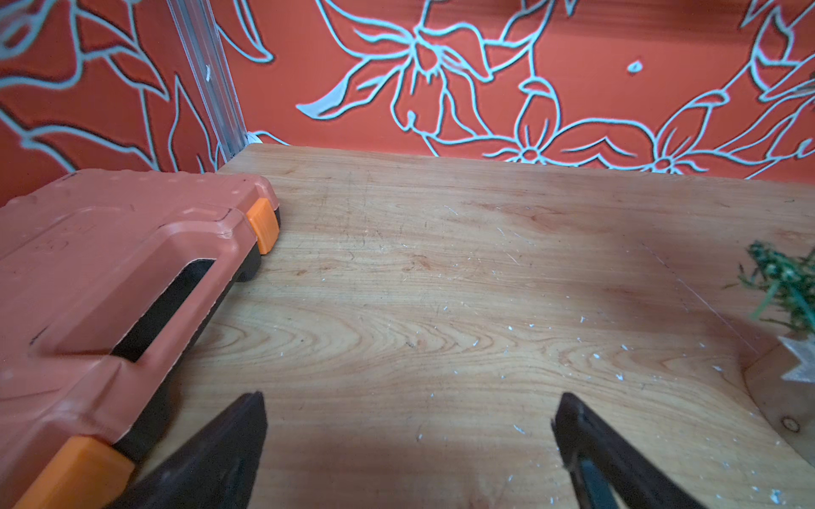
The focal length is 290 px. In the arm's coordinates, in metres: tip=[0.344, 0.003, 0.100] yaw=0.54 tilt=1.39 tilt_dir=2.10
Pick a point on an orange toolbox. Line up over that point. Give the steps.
Orange toolbox: at (110, 273)
Going straight down, the gripper lands at: (405, 494)
Error right in the image: about -0.185 m
Error up in the image: about 0.086 m
Image right, in the arm's axes = (cos(yaw), sin(yaw)) = (cos(0.54), sin(0.54)) = (0.858, 0.514)
Image up, in the arm's axes = (-sin(yaw), cos(yaw)) = (-0.514, 0.858)
Move = error right * image right + error up * image up = -0.185 * (0.858, 0.514) + 0.086 * (-0.514, 0.858) = (-0.203, -0.021) m
Target = tip + move = (0.344, 0.003) + (-0.203, -0.021) = (0.141, -0.018) m
Length of the move = sqrt((-0.203)^2 + (-0.021)^2) = 0.204 m
Lined up before moving (within 0.02 m)? 0.204 >= 0.02, so no
